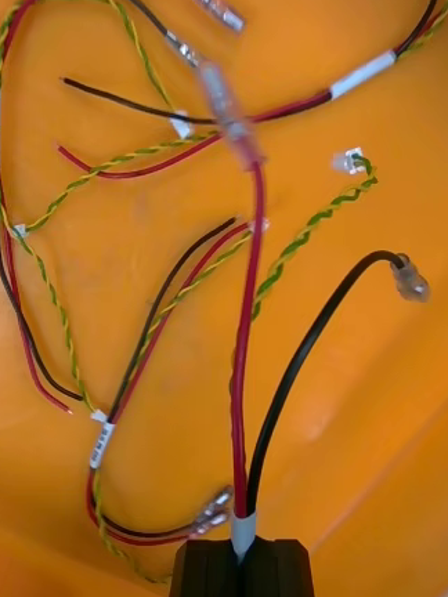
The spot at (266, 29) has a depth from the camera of 178 millimeters.
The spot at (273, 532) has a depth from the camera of 260 millimeters.
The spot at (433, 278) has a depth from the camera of 215 millimeters.
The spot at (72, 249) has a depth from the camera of 203 millimeters.
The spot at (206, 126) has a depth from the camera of 188 millimeters.
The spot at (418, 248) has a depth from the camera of 210 millimeters.
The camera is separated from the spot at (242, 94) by 185 millimeters.
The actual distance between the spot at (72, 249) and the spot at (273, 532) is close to 162 millimeters.
